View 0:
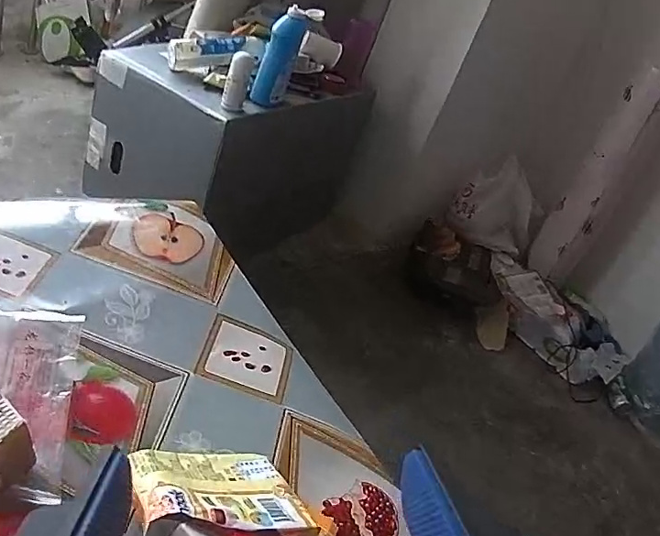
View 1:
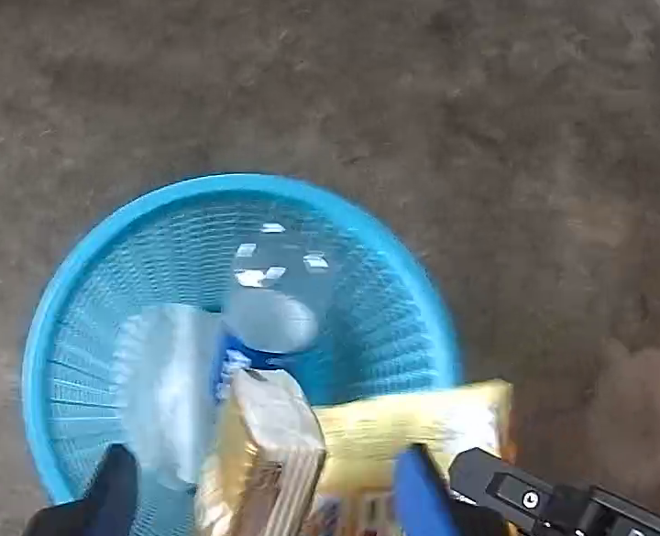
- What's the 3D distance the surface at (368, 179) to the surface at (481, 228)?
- 0.143 meters
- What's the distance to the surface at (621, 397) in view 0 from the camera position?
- 1.399 meters
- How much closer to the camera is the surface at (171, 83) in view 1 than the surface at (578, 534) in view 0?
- 0.437 meters
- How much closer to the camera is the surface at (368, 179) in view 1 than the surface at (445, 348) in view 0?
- 0.718 meters
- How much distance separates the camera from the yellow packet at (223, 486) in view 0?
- 0.286 meters
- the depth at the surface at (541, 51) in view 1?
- 0.766 meters
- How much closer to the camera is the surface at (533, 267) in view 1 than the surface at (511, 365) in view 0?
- 0.742 meters
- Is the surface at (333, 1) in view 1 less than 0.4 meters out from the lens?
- no
